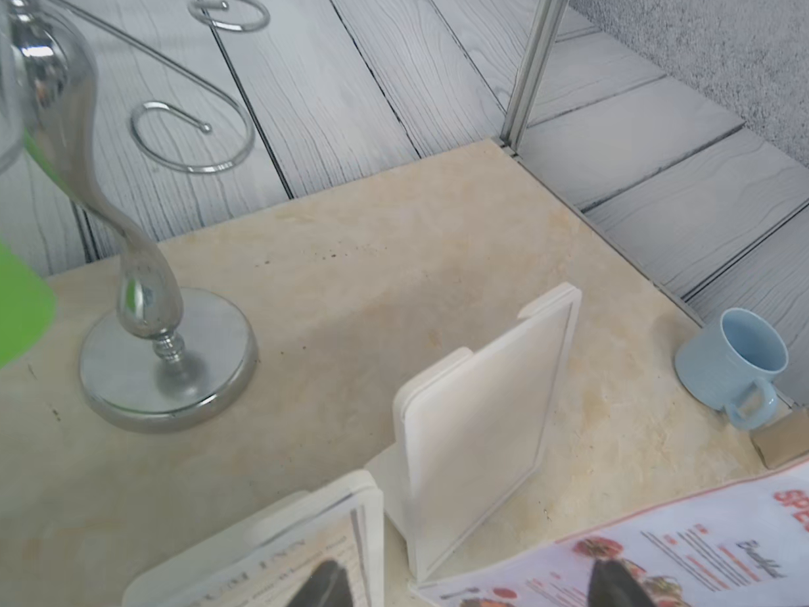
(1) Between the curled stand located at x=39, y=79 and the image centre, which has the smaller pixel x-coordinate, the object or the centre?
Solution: the object
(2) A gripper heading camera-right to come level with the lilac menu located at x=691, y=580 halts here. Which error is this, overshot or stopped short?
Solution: stopped short
